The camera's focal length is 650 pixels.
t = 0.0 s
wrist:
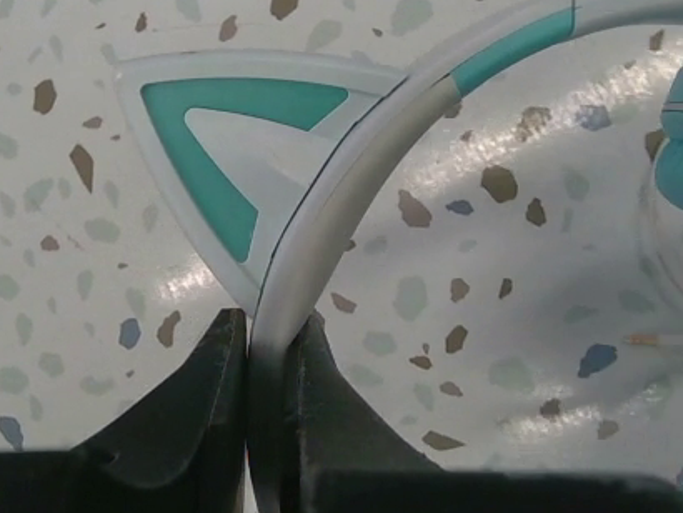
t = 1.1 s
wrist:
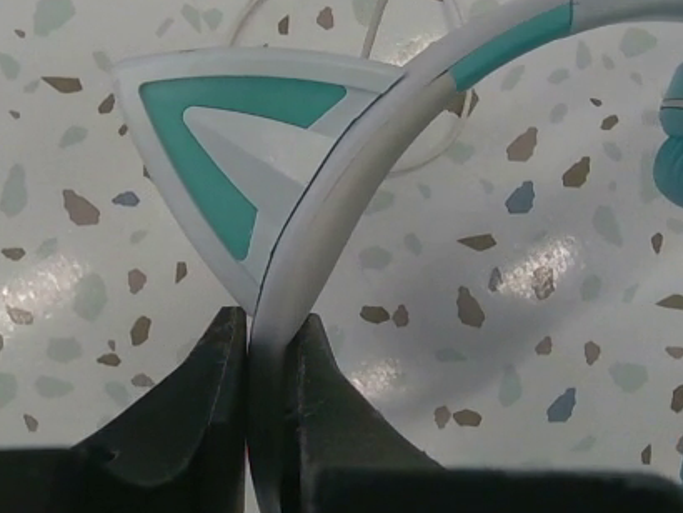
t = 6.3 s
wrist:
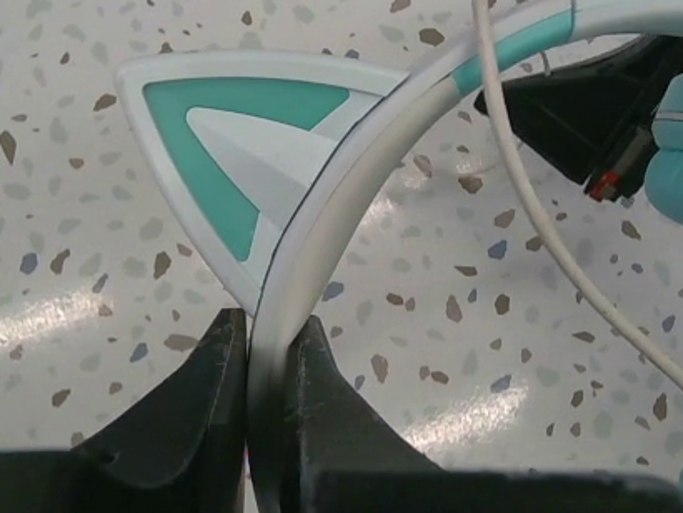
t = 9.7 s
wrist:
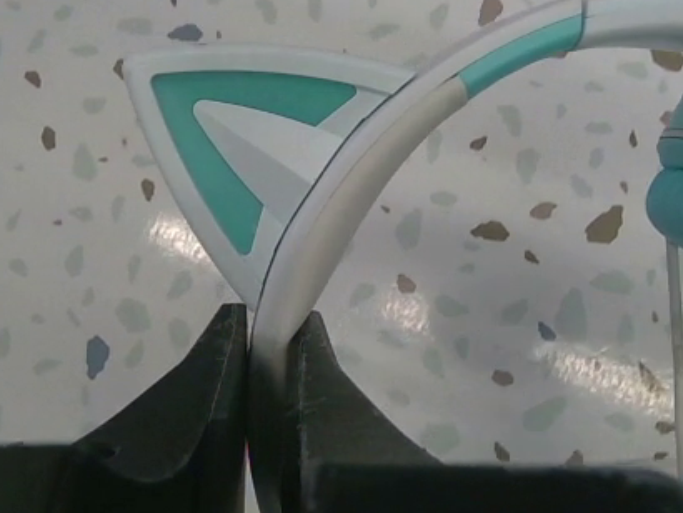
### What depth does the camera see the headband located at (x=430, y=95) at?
About 11.1 centimetres

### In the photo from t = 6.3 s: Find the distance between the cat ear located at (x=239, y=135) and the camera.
About 11.5 centimetres

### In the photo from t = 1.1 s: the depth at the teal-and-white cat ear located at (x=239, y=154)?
About 11.7 centimetres

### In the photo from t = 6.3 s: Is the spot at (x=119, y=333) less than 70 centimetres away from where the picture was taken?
Yep

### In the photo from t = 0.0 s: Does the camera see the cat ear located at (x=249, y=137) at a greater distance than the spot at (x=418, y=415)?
Nope

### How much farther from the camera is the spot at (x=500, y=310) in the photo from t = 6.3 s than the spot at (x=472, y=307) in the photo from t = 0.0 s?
21.0 centimetres

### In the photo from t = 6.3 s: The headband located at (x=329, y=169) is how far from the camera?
About 11.4 centimetres

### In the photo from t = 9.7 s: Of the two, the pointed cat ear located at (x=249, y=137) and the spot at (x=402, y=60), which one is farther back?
The spot at (x=402, y=60)

